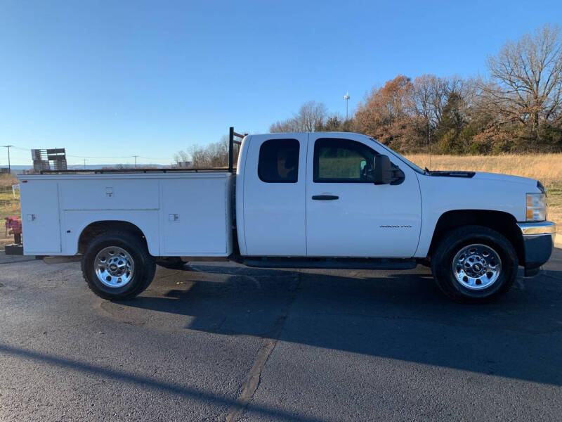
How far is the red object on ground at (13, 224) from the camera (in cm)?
574.2
